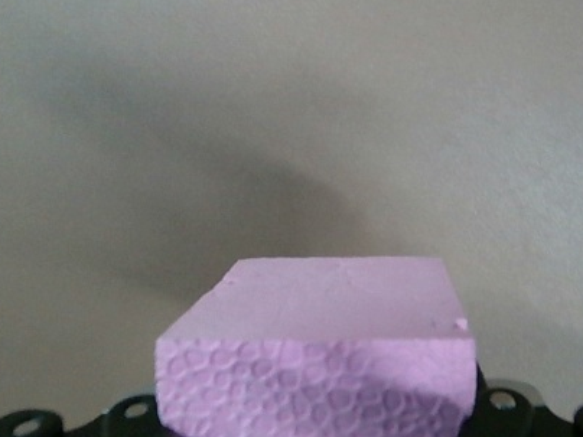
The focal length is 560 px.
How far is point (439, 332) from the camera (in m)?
0.109
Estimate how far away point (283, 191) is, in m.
0.260
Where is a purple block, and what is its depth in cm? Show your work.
Location: (328, 369)
Edge pixels: (156, 370), (475, 370)
Apparent size = 475 − 156 = 319 px
Real size ≈ 6.0 cm
Depth = focal length × real size ÷ apparent size = 560 × 6.0 ÷ 319 = 10.5 cm
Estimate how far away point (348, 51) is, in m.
0.259
